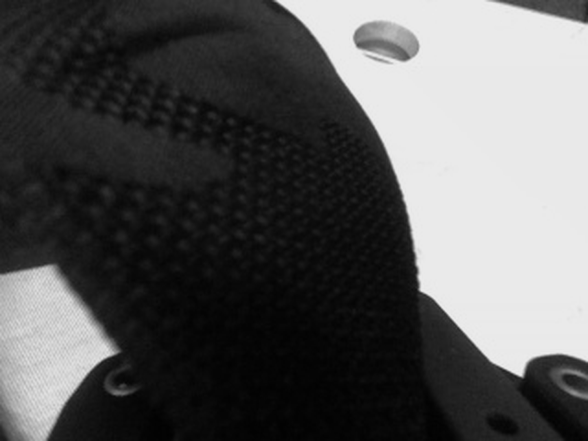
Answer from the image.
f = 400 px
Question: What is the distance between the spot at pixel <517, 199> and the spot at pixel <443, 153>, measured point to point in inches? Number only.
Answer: 2.0

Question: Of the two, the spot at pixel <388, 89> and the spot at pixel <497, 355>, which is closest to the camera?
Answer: spot at pixel <497, 355>

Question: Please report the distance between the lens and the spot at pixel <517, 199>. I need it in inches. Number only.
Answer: 9.7

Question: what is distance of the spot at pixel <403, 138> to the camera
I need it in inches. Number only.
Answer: 10.3

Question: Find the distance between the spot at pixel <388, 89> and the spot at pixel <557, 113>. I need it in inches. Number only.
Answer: 4.6

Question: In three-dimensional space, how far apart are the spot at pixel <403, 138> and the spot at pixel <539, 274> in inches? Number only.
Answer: 4.3

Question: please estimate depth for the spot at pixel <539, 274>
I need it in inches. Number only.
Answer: 8.8

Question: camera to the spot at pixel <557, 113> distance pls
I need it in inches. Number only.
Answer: 11.2

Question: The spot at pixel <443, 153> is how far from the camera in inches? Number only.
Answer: 10.2

